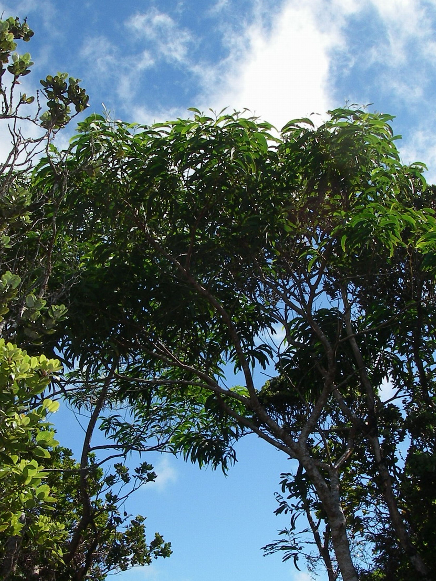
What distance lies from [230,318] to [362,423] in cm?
266

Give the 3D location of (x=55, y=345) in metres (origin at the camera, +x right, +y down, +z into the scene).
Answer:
(-2.43, 0.83, 10.00)

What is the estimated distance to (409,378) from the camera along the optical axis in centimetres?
1117

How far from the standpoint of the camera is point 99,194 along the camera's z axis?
959 cm

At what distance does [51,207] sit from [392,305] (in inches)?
227

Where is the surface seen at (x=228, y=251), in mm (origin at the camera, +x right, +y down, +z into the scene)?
(159, -579, 9958)

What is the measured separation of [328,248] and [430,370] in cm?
324

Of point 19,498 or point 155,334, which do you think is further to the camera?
point 155,334

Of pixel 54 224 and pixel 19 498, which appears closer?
pixel 19 498

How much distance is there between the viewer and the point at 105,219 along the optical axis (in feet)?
32.1

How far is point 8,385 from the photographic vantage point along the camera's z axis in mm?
4136

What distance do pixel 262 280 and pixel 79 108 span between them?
4606 millimetres

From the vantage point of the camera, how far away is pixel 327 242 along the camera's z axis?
10.2 meters

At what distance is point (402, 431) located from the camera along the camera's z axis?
10734mm

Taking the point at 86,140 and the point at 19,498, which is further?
the point at 86,140

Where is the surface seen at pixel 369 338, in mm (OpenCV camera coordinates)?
(2487, 786, 11159)

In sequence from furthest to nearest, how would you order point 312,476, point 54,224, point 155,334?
point 155,334 > point 312,476 > point 54,224

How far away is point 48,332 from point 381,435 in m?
7.14

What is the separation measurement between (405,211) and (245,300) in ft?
9.40

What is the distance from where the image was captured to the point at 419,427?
10366mm

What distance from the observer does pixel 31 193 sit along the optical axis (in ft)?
28.5

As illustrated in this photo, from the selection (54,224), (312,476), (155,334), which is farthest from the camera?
(155,334)

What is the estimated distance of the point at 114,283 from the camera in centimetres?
973
